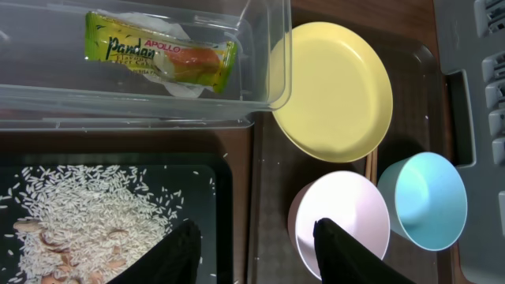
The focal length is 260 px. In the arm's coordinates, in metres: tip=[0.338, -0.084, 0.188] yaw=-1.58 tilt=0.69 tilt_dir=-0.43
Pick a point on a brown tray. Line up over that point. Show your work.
Brown tray: pixel (285, 169)
Spot straight below the gripper: (196, 201)
Error right in the picture: about 0.105 m
Error up in the picture: about 0.037 m
Picture right, in the arm's axes = (cos(yaw), sin(yaw)) = (cos(-1.58), sin(-1.58)) = (-0.009, -1.000)
Picture up, in the arm's axes = (-sin(yaw), cos(yaw)) = (1.000, -0.009)
Move = error right * picture right + error up * picture up = 0.105 * (-0.009, -1.000) + 0.037 * (1.000, -0.009) = (0.036, -0.105) m
Target = tip + move = (0.338, -0.084) + (0.036, -0.105) = (0.374, -0.189) m
Length of the move = sqrt(0.036^2 + (-0.105)^2) = 0.111 m
Lined up before moving (within 0.02 m)? 0.111 >= 0.02, so no
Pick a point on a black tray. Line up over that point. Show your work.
Black tray: pixel (207, 208)
Spot straight below the gripper: (196, 201)
Error right in the picture: about 0.013 m
Error up in the picture: about -0.008 m
Picture right, in the arm's axes = (cos(yaw), sin(yaw)) = (cos(-1.58), sin(-1.58)) = (-0.009, -1.000)
Picture up, in the arm's axes = (-sin(yaw), cos(yaw)) = (1.000, -0.009)
Move = error right * picture right + error up * picture up = 0.013 * (-0.009, -1.000) + (-0.008) * (1.000, -0.009) = (-0.008, -0.013) m
Target = tip + move = (0.338, -0.084) + (-0.008, -0.013) = (0.330, -0.097) m
Length of the move = sqrt((-0.008)^2 + (-0.013)^2) = 0.015 m
Lined up before moving (within 0.02 m)? 0.015 < 0.02, so yes
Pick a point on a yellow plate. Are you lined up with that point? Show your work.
Yellow plate: pixel (334, 117)
Spot straight below the gripper: (196, 201)
Error right in the picture: about 0.173 m
Error up in the picture: about 0.107 m
Picture right, in the arm's axes = (cos(yaw), sin(yaw)) = (cos(-1.58), sin(-1.58)) = (-0.009, -1.000)
Picture up, in the arm's axes = (-sin(yaw), cos(yaw)) = (1.000, -0.009)
Move = error right * picture right + error up * picture up = 0.173 * (-0.009, -1.000) + 0.107 * (1.000, -0.009) = (0.105, -0.174) m
Target = tip + move = (0.338, -0.084) + (0.105, -0.174) = (0.443, -0.258) m
Length of the move = sqrt(0.105^2 + (-0.174)^2) = 0.203 m
Lined up (within 0.02 m)? 0.203 >= 0.02, so no
